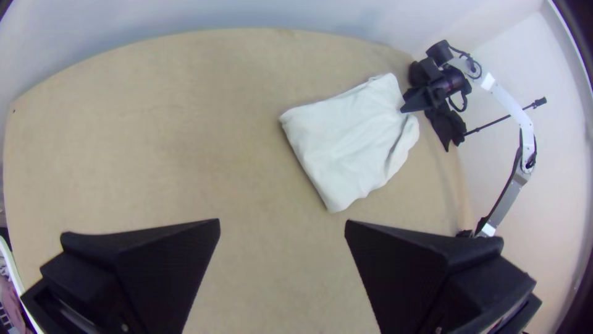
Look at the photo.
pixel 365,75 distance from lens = 45 cm
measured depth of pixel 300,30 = 40 cm
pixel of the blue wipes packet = Not found
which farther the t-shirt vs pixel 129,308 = The t-shirt
